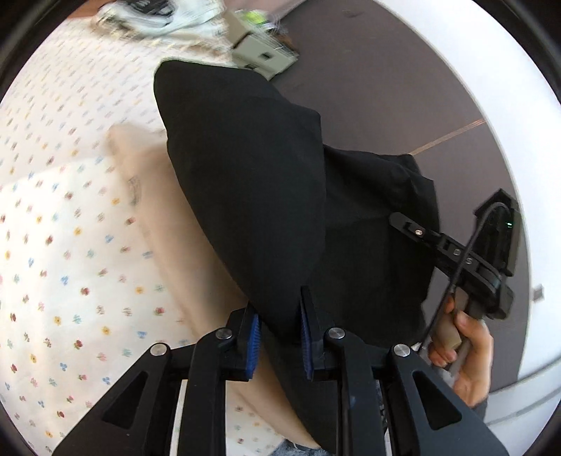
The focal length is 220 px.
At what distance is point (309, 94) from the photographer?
3.290ft

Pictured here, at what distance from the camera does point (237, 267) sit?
0.330 ft

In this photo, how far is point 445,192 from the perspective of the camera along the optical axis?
76.8 cm

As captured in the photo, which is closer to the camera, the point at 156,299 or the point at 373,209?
the point at 156,299

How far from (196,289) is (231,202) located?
8.7 centimetres

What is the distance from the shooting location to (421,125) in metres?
0.746

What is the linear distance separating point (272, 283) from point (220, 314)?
0.078 metres

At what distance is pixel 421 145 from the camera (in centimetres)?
77.8

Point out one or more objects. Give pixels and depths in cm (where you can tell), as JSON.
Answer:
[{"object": "flower-dotted sheet", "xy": [70, 246]}, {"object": "large black garment", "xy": [252, 196], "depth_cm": 10.0}, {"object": "beige cloth", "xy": [168, 218], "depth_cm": 15.8}]

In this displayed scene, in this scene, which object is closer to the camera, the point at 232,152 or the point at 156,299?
the point at 232,152

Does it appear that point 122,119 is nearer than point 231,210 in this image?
No

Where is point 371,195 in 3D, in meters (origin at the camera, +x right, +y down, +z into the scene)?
(0.095, -0.042, 0.200)

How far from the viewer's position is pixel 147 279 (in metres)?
0.141

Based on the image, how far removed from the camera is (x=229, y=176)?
100mm

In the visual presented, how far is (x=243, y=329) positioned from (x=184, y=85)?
13.8 cm

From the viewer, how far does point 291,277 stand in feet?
0.337

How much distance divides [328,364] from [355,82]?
1.210m

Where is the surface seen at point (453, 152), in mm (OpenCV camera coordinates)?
(814, -395, 691)
